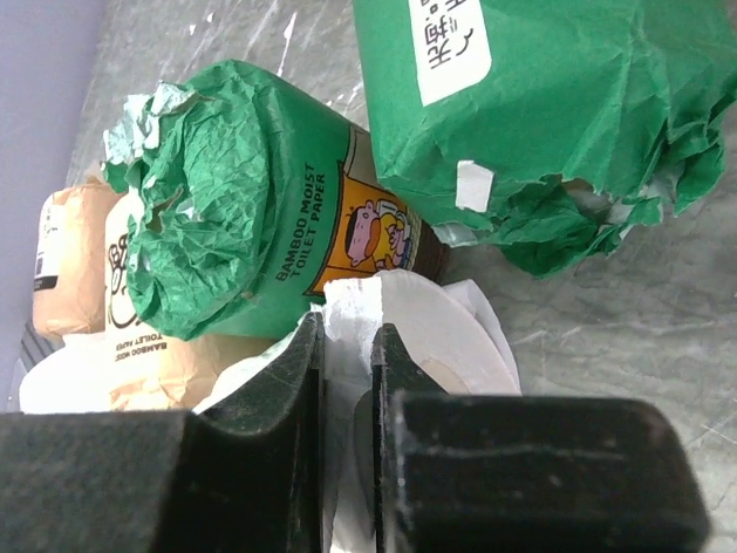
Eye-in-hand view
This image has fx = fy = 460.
<question>Looking at this photo, what's the depth of the spot at (616, 345)?
A: 10.4 cm
B: 30.7 cm
C: 17.9 cm</question>
<answer>C</answer>
<question>Is the camera closer to the spot at (224, 57) than to the spot at (592, 374)?
A: Yes
B: No</question>
<answer>B</answer>
<question>Does the spot at (236, 46) or the spot at (518, 255) sit farther from the camera?
A: the spot at (518, 255)
B: the spot at (236, 46)</question>
<answer>B</answer>
<question>If I'm looking through this camera, how far away is the spot at (248, 67)?
A: 25.5 cm
B: 16.3 cm</question>
<answer>B</answer>
<question>Could you tell me how far apart the spot at (248, 67) and the spot at (170, 95) really are?
A: 1.6 cm
B: 3.4 cm
C: 0.8 cm</question>
<answer>B</answer>
<question>Say how far the spot at (616, 345) is from the spot at (236, 46).
A: 82.1 cm
B: 8.7 cm
C: 38.9 cm
D: 18.4 cm</question>
<answer>C</answer>
<question>How far off is the spot at (170, 95) from whoever took this picture?
A: 17.3 cm
B: 33.2 cm</question>
<answer>A</answer>
